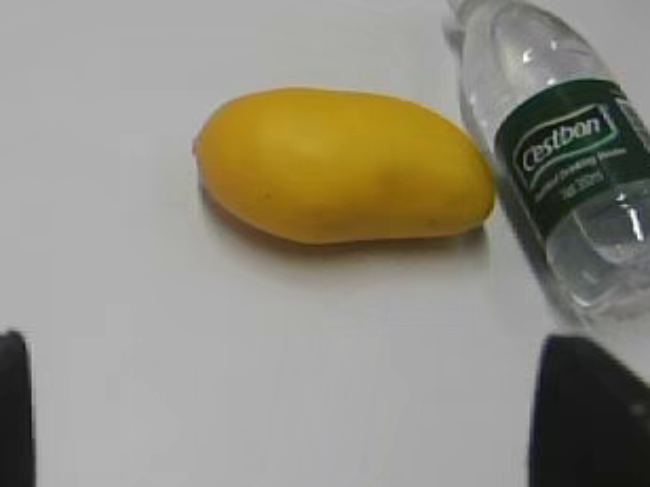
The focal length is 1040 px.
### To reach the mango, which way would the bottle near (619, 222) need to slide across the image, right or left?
Left.

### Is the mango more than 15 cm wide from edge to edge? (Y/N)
N.

